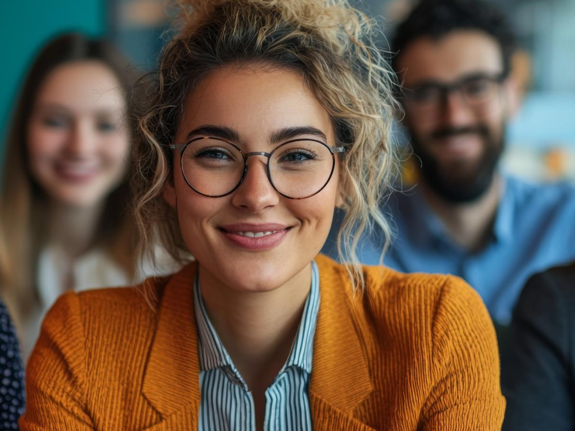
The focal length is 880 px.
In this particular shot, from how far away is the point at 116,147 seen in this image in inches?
118

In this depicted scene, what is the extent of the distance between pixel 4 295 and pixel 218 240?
1521 millimetres

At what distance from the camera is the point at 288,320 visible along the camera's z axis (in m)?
1.62

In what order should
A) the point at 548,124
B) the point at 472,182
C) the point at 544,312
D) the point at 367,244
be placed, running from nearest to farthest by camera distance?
the point at 544,312 → the point at 367,244 → the point at 472,182 → the point at 548,124

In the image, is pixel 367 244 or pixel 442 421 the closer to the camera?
pixel 442 421

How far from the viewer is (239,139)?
1.46 m

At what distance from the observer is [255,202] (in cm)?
143

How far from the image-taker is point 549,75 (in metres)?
8.18

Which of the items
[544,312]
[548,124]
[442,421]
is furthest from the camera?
[548,124]

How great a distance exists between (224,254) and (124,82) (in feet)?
5.49

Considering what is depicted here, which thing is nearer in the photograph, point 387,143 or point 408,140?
point 387,143

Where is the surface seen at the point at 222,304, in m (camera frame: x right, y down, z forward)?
(-0.12, 0.16, 1.60)

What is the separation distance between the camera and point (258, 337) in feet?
5.28

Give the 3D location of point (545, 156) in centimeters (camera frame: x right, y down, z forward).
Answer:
(219, -50, 750)

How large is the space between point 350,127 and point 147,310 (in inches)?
20.0

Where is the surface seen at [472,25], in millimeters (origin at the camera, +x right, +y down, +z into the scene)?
(628, -647, 3004)

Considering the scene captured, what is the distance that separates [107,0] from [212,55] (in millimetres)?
4140

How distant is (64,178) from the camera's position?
9.53ft

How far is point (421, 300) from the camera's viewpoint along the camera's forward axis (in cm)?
155

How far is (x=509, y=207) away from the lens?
3.07 m

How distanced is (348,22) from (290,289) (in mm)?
492

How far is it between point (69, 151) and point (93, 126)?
0.12 m
